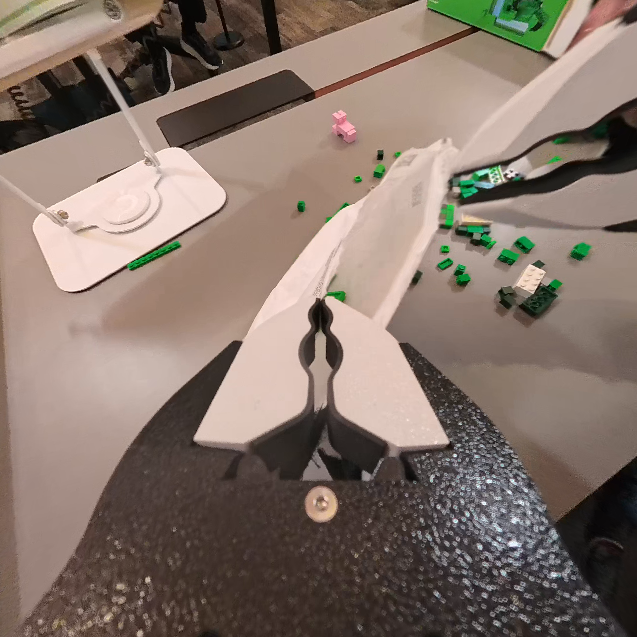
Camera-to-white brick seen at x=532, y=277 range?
26.9 centimetres.
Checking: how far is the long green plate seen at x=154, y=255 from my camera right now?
32.0 centimetres.
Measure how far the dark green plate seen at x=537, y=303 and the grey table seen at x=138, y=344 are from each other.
40.0 centimetres.
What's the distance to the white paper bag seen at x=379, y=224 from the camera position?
13.0 centimetres.
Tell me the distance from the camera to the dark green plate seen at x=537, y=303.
25.7 centimetres.
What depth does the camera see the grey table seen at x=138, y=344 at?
27.6 centimetres.
